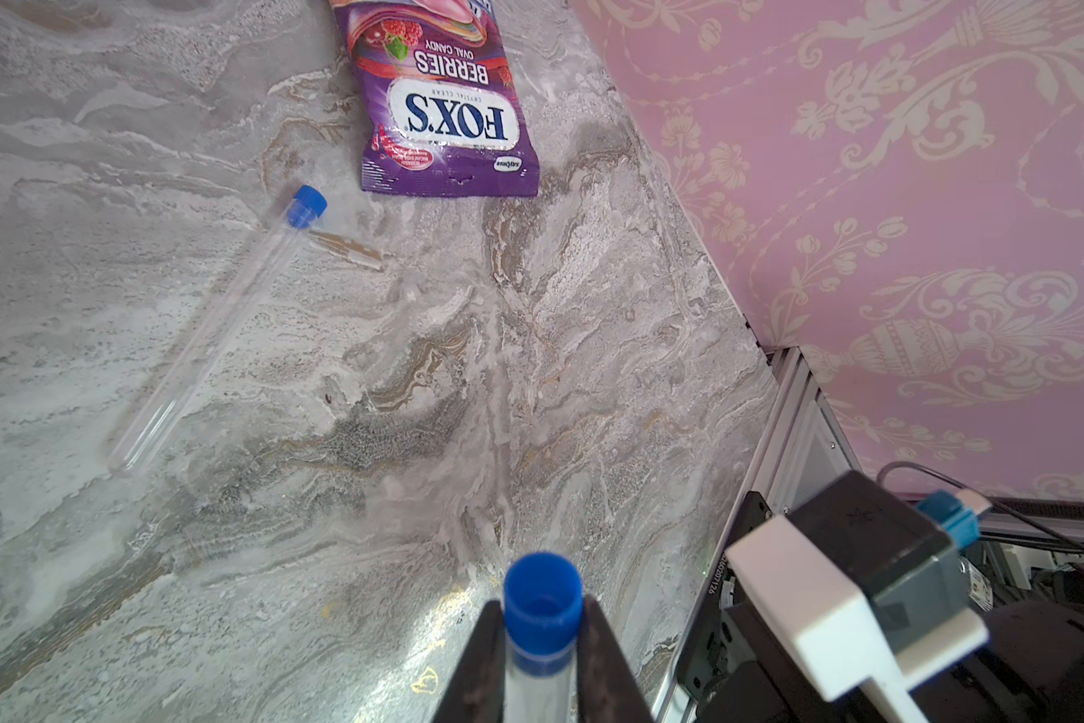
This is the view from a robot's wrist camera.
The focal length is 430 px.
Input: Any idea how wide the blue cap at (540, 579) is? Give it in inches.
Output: Somewhere near 0.6 inches.
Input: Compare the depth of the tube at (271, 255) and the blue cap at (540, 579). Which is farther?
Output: The tube is farther.
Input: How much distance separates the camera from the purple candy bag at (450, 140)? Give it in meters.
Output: Around 0.284 meters.
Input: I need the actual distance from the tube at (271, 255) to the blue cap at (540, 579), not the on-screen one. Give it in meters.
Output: That's roughly 0.233 meters.
